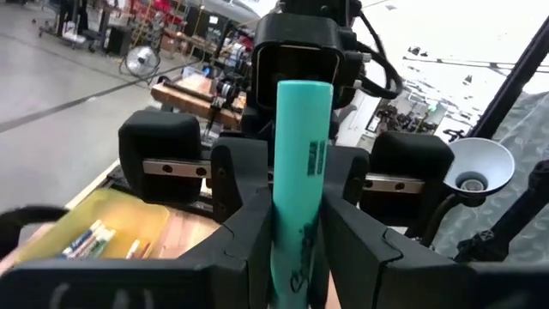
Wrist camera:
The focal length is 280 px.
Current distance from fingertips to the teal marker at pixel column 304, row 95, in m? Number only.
0.046
